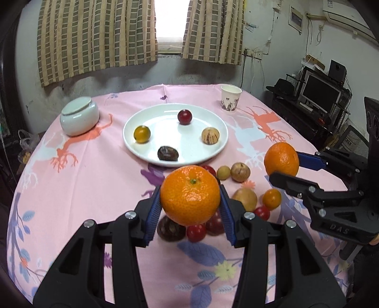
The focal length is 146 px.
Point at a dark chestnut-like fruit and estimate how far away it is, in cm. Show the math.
Pixel: (168, 153)
Endpoints: (157, 152), (178, 154)
Size in pixels = √((178 - 157)² + (154 - 152)²) = 21 px
Physical size ≈ 4.1 cm
Distance from the camera = focal length · physical size / size in pixels = 146 · 4.1 / 21 = 28.5 cm
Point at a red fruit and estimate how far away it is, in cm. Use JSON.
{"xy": [184, 117], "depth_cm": 38.1}
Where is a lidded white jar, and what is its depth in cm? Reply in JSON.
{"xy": [79, 116], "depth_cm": 31.2}
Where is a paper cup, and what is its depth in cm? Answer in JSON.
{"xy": [231, 98], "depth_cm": 43.7}
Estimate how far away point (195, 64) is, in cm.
96.5
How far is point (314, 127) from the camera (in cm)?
83.4
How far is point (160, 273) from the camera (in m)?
0.143
